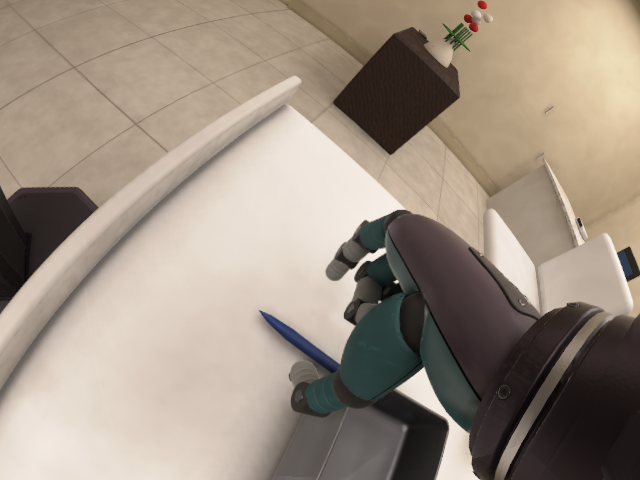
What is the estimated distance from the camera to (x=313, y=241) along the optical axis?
0.910ft

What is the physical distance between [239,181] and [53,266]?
172mm

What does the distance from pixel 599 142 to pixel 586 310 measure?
156.75 inches

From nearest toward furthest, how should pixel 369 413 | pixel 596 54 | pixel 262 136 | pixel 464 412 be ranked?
pixel 464 412 < pixel 369 413 < pixel 262 136 < pixel 596 54

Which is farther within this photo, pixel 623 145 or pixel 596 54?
pixel 623 145

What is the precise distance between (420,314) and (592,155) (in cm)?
402.0

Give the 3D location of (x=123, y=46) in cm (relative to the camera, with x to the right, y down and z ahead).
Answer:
(-117.7, -115.9, 127.4)

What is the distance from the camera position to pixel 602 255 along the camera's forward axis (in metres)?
1.103

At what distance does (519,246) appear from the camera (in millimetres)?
1479

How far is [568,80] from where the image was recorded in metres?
2.062

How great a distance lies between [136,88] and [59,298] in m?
1.584

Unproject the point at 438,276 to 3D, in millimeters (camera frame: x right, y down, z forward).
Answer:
(38, 12, 92)

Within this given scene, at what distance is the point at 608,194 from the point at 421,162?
8.939 ft

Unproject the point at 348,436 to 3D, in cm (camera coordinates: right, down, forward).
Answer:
(2.2, 15.4, 20.1)

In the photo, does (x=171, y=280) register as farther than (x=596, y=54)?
No

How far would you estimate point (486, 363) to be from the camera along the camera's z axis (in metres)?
0.064

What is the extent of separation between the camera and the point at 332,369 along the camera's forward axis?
0.221 meters

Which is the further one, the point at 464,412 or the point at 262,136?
the point at 262,136

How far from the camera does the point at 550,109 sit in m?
2.345

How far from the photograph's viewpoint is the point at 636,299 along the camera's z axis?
180.9cm

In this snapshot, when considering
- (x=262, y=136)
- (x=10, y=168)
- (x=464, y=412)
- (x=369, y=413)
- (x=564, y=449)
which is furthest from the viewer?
(x=10, y=168)

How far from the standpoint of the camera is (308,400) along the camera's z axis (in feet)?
0.432

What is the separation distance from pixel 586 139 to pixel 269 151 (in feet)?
12.544
